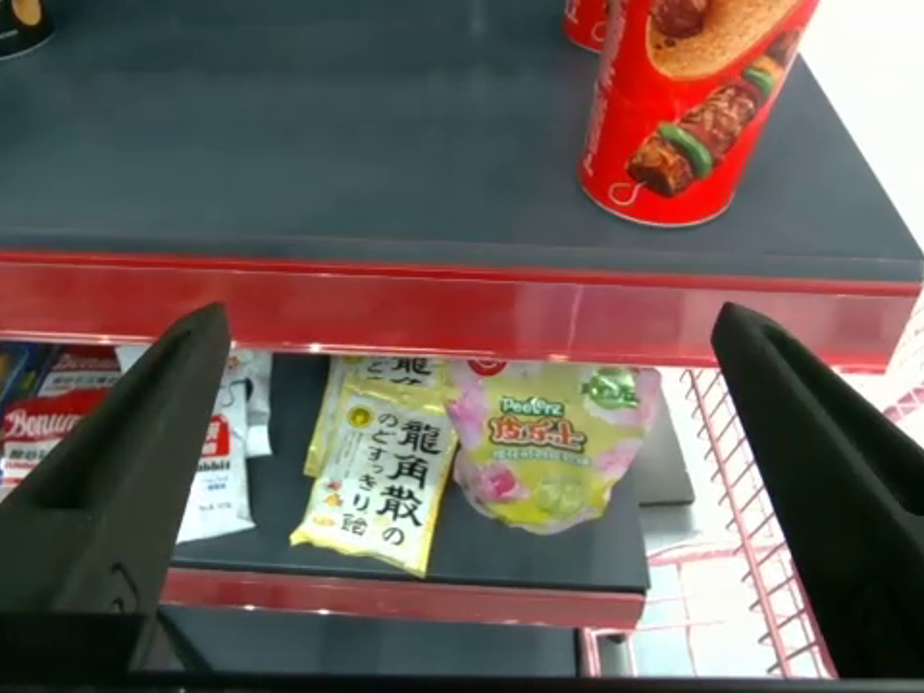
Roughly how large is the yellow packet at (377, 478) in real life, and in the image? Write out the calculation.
True size: about 16.3 cm
Edges: (358, 554), (398, 398)
Size in the image = sqrt((398 - 358)^2 + (554 - 398)^2) = 161 px
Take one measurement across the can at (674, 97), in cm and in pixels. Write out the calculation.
True size: about 6.0 cm
Edges: (598, 80), (765, 119)
Size in the image = sqrt((765 - 598)^2 + (119 - 80)^2) = 171 px
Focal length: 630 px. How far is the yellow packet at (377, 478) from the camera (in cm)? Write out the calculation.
Distance = focal length * true size / size in the image = 630 * 16.3 / 161 = 63.8 cm
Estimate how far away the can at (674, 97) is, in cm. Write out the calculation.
Distance = focal length * true size / size in the image = 630 * 6.0 / 171 = 22.1 cm
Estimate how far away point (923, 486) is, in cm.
8.3
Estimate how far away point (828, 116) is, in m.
0.301
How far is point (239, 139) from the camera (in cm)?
30.4
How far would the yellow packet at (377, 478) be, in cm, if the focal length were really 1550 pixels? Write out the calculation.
Distance = focal length * true size / size in the image = 1550 * 16.3 / 161 = 156.9 cm
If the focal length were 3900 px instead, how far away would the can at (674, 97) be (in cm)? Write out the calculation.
Distance = focal length * true size / size in the image = 3900 * 6.0 / 171 = 136.8 cm
